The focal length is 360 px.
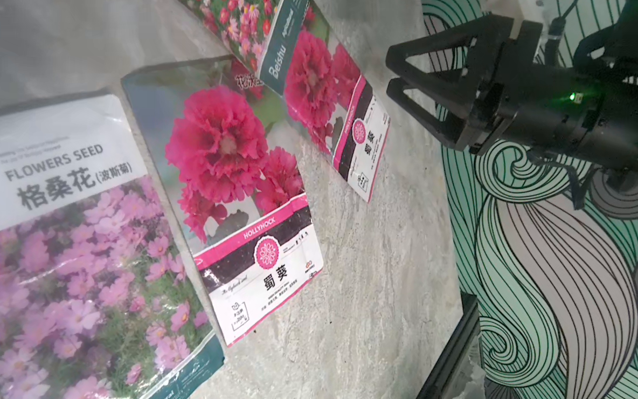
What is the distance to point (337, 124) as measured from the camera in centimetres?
35.3

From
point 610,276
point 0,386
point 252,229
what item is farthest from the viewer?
point 610,276

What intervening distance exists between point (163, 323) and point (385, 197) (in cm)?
27.3

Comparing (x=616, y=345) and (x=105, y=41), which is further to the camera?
(x=616, y=345)

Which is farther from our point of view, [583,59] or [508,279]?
[508,279]

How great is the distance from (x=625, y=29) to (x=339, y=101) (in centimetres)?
22.1

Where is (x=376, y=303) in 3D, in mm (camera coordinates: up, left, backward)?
(-111, -64, -397)

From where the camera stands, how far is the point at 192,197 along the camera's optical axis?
0.234 m

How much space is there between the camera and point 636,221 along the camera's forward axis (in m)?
0.492

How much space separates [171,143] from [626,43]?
0.322 m

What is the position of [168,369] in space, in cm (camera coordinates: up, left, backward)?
(-9.7, 9.2, -21.4)

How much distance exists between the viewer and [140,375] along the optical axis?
201 mm

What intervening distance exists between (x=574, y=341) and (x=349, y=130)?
0.524 m

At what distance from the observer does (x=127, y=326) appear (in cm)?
19.9

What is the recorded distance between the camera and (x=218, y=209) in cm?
25.0

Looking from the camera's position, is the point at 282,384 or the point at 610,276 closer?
the point at 282,384

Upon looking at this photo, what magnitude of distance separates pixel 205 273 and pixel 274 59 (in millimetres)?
164

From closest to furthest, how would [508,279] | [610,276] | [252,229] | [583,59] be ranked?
[252,229], [583,59], [610,276], [508,279]

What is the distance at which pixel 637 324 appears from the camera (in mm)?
521

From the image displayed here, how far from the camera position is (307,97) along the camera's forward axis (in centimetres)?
32.3

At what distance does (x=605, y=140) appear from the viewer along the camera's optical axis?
0.887 feet

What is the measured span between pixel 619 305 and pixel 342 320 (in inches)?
18.26

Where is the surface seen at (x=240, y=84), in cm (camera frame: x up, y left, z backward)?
(7.6, 5.7, -26.8)
